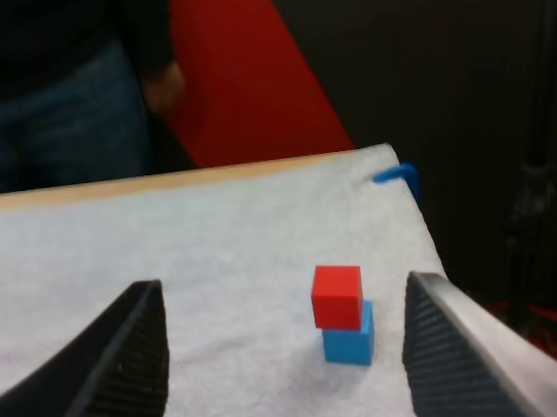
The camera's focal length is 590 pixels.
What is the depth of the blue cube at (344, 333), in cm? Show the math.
Real size ≈ 4.4 cm
Endpoints: (322, 333), (374, 333)
Size in pixels = 374 − 322 = 52 px
Distance from the camera = focal length × real size ÷ size in pixels = 590 × 4.4 ÷ 52 = 49.9 cm
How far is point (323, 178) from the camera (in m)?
0.765
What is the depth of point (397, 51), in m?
1.036
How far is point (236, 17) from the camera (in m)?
0.993
